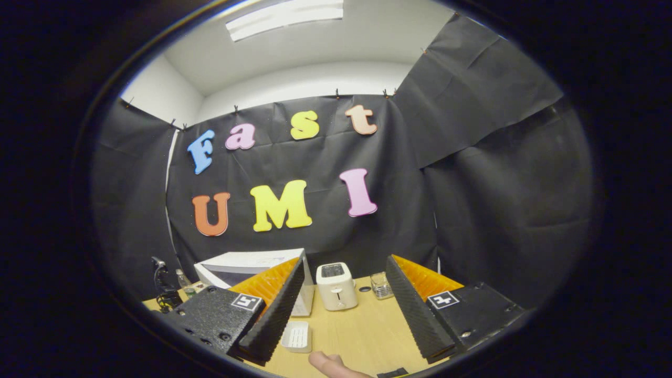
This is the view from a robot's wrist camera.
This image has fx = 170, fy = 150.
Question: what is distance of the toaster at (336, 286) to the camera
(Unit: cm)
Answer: I'd estimate 49.4 centimeters.

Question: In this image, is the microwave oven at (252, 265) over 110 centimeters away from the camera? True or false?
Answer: false

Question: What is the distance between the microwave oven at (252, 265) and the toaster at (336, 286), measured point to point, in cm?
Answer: I get 30.4 centimeters.

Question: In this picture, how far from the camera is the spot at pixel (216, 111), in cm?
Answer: The spot at pixel (216, 111) sits about 137.1 centimeters away.

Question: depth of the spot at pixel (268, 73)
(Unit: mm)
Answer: 1543 millimeters.

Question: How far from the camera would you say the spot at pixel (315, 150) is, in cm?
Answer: Maybe 106.0 centimeters.

